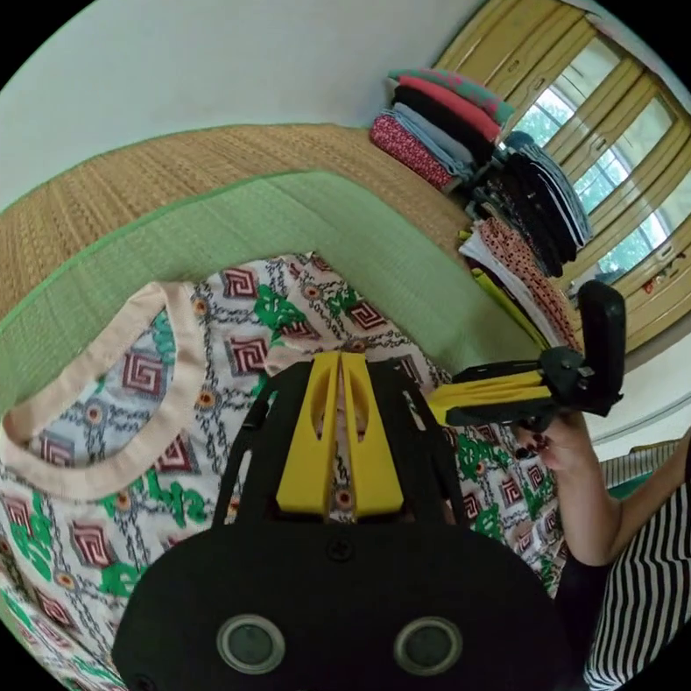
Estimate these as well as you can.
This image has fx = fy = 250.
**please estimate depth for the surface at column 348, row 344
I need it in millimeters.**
The range from the camera to the surface at column 348, row 344 is 305 millimeters.

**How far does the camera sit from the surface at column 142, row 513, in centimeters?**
The surface at column 142, row 513 appears at a camera distance of 13.5 centimeters.

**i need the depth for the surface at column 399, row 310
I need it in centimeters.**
The z-distance from the camera to the surface at column 399, row 310 is 38.2 centimeters.

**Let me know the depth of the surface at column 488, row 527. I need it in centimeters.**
Measured from the camera, the surface at column 488, row 527 is 25.6 centimeters away.

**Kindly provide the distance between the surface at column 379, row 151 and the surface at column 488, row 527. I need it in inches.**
A string stretched from the surface at column 379, row 151 to the surface at column 488, row 527 would measure 47.0 inches.

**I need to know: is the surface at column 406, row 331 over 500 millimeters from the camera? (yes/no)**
No.

